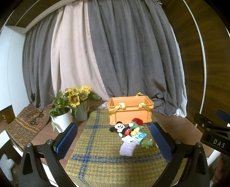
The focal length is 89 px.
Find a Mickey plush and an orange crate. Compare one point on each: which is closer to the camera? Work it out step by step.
Mickey plush: pixel (123, 129), depth: about 46.9 cm
Orange crate: pixel (130, 110), depth: about 52.9 cm
Comparison: 46.9 < 52.9
Closer: Mickey plush
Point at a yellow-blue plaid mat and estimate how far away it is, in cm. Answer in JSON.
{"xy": [100, 158], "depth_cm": 31.8}
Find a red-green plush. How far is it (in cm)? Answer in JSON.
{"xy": [136, 123], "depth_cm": 47.9}
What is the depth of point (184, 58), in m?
0.46
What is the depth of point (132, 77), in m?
0.66
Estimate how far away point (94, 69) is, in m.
0.74
